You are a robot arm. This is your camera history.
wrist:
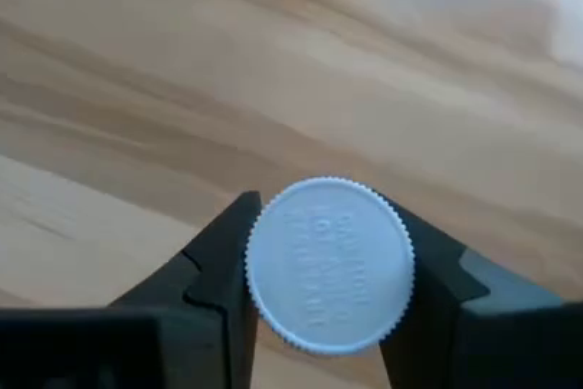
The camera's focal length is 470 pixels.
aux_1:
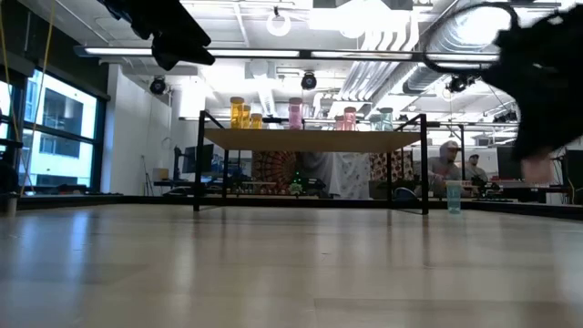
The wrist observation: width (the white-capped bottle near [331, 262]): 1.0 inches
